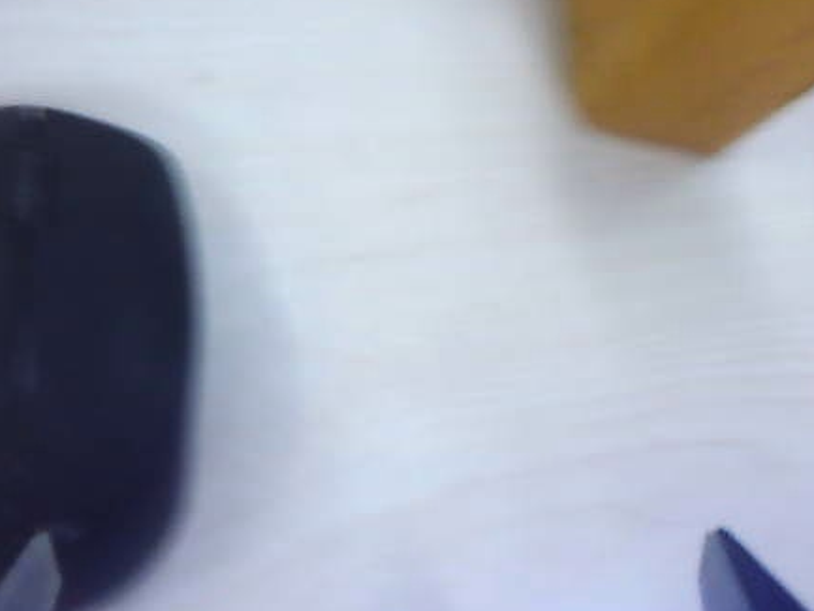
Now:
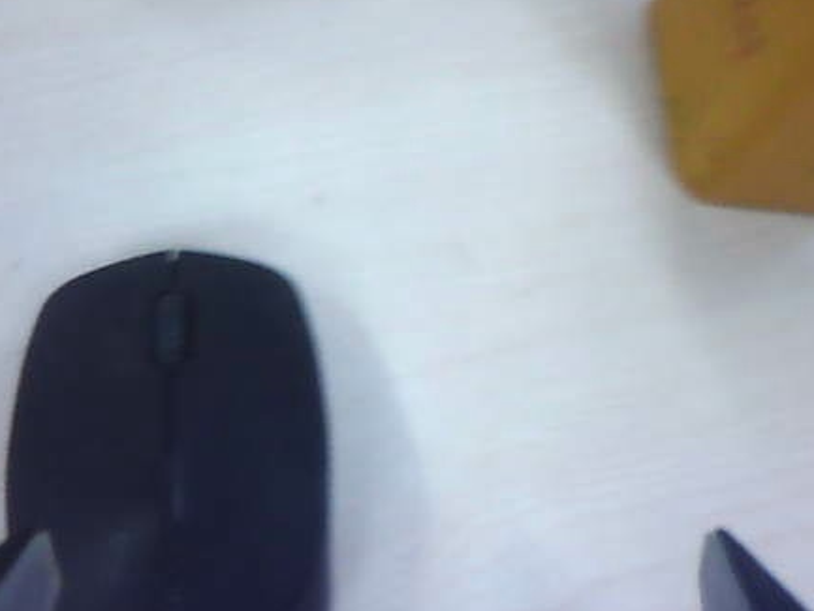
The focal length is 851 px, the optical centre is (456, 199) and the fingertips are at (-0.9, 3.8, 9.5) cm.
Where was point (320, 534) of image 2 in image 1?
[180, 422]
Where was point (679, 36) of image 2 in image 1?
out of view
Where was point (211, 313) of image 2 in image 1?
[74, 176]
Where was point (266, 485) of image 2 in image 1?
[127, 362]
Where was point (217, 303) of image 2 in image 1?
[81, 167]
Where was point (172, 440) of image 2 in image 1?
[24, 306]
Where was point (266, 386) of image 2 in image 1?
[133, 259]
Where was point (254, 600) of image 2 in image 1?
[107, 479]
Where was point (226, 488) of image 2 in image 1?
[82, 361]
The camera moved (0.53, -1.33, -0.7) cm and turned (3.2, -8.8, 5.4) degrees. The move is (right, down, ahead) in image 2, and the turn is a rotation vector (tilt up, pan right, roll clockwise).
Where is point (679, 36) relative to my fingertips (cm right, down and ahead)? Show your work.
Same point in image 1: out of view, so can't triangulate
Depth by eye ≈ 26.4 cm
Right of the camera = (x - centre x) · depth / focal length = (679 - 456) · 26.4 / 851 = 6.9 cm
Down from the camera = (y - centre y) · depth / focal length = (36 - 199) · 26.4 / 851 = -5.1 cm
Offset = (right, down, depth) - fingertips = (6.9, -5.1, 26.4) - (-0.9, 3.8, 9.5) = (7.8, -8.9, 16.9) cm
Would closing now pinch that exact spot? no
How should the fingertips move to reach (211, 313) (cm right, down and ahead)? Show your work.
Same point in image 1: (74, 176)
Lens distortion: small
Without the rotation = (74, 176) rotated by (-3.2, 8.8, -5.4) degrees = (223, 252)
Disparity in y = 252 - 313 = -61 px
Pixels from centre = 252 - 199 = 53 px
Depth = (focal length · move down - pixels from centre · move ahead) / disparity = (851 · (-1.33) - 53 · (-0.7)) / (-61) = (-1131.83 - (-37.1)) / (-61) = -1094.73 / (-61) = 17.9 cm
Right of the camera = (x - centre x) · depth / focal length = (211 - 456) · 17.9 / 851 = -5.2 cm
Down from the camera = (y - centre y) · depth / focal length = (313 - 199) · 17.9 / 851 = 2.4 cm
Offset = (right, down, depth) - fingertips = (-5.2, 2.4, 17.9) - (-0.9, 3.8, 9.5) = (-4.3, -1.4, 8.4) cm
Would closing now pinch that exact spot? no
